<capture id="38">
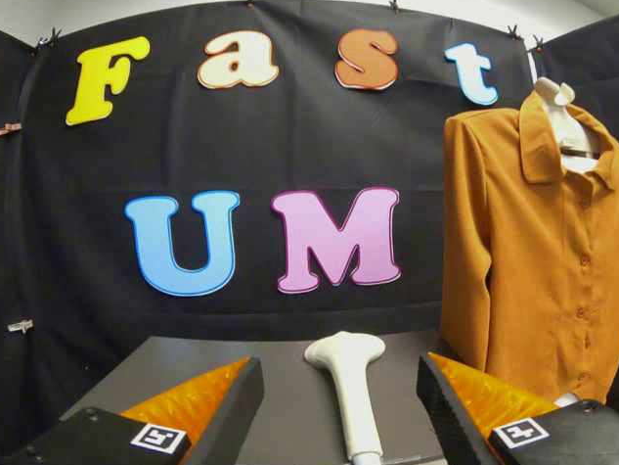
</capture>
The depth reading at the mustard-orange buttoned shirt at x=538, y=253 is 33.9cm.
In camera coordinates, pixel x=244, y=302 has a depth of 83.9cm.
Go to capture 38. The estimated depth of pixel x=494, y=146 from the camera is 34.9cm.
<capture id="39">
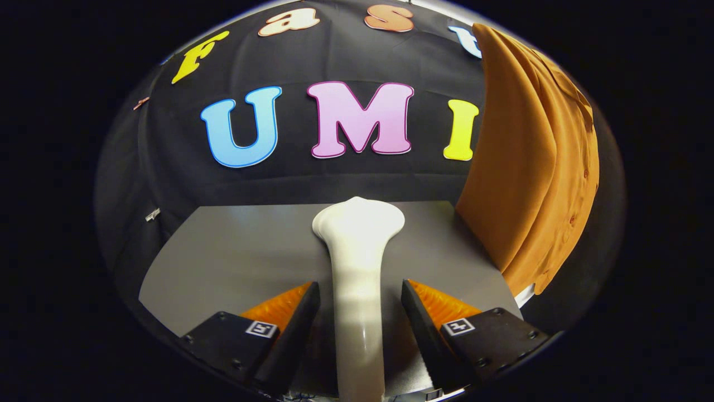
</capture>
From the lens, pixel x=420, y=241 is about 22.3cm away.
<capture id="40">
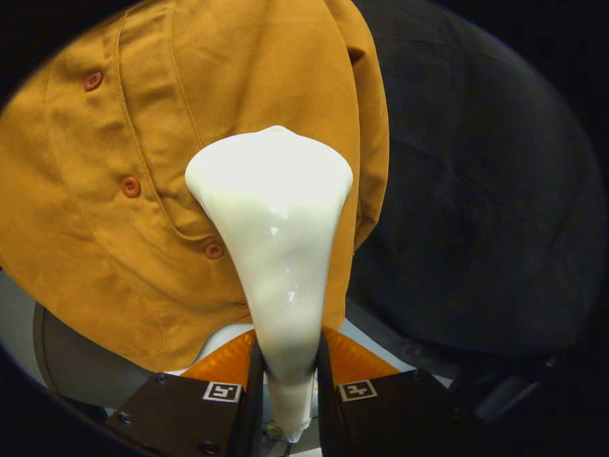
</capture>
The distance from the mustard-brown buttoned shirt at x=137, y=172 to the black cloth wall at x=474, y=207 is 58.9cm.
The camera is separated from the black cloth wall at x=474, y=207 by 40.7cm.
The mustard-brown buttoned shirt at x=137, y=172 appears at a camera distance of 10.2cm.
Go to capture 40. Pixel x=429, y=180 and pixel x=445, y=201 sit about 7.4cm from each other.
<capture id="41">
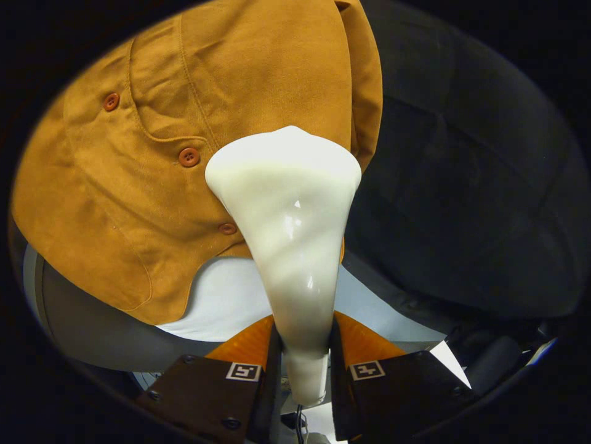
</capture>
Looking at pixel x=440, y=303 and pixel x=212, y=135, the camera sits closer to pixel x=212, y=135.
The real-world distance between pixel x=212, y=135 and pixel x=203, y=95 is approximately 3.5cm.
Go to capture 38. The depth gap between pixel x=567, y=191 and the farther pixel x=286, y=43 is 46.9cm.
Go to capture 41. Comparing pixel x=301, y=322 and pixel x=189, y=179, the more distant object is pixel x=189, y=179.
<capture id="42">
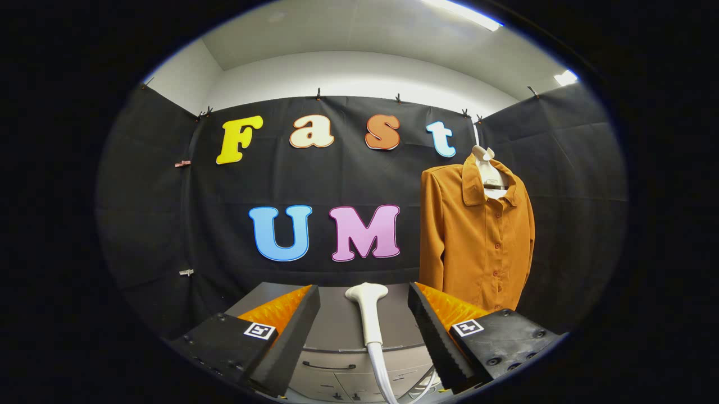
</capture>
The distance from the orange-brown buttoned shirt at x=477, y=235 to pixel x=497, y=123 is 119.0cm.
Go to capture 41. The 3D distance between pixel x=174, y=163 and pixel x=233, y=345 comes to 13.5cm.
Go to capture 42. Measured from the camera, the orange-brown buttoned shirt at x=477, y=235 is 39.3cm away.
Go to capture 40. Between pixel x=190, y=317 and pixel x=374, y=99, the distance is 29.0cm.
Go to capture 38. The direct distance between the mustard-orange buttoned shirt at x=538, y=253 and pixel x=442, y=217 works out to 56.7cm.
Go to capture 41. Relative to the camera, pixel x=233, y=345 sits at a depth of 8.8cm.
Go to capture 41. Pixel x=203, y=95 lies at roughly 9.3cm from the camera.
